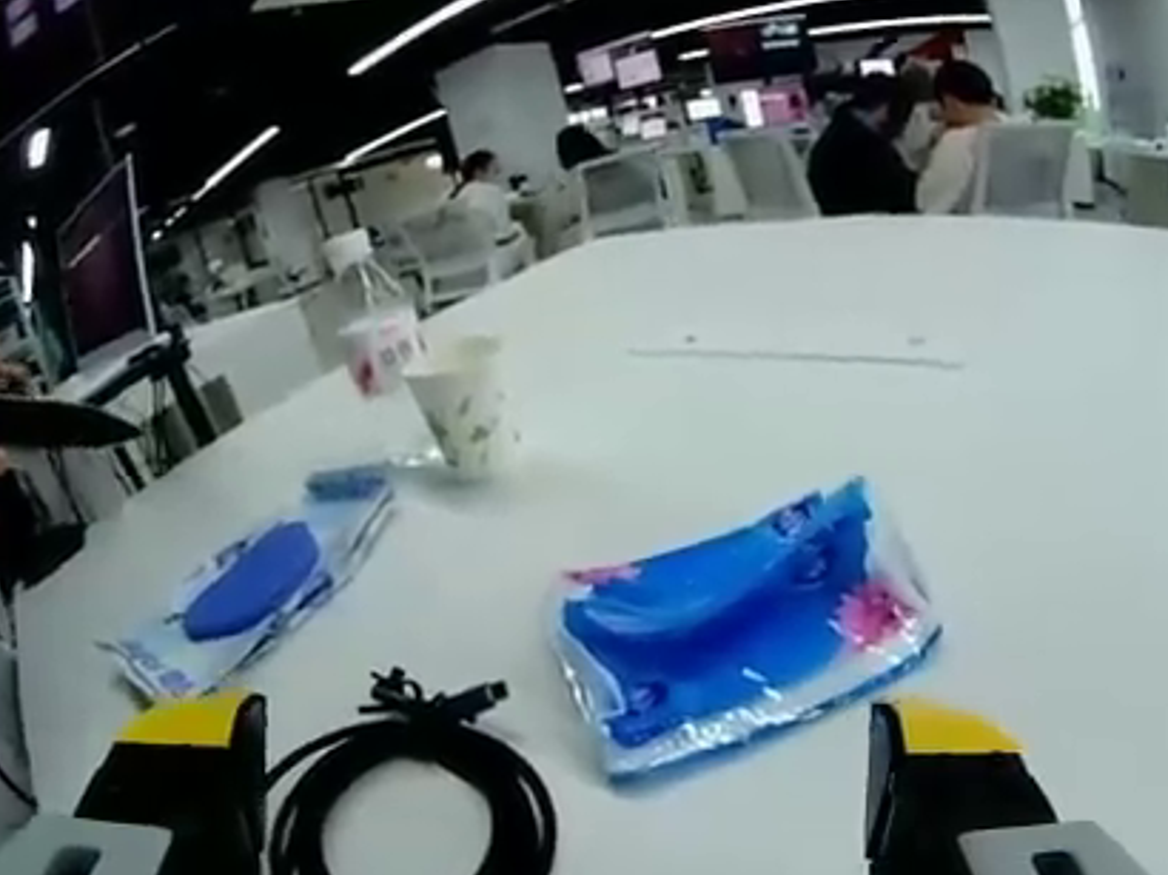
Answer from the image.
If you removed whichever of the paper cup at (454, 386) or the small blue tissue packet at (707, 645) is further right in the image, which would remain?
The paper cup.
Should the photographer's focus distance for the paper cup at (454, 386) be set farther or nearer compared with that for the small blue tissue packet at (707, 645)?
Farther.
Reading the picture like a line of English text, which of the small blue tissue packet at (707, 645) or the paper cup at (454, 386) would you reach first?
The paper cup.
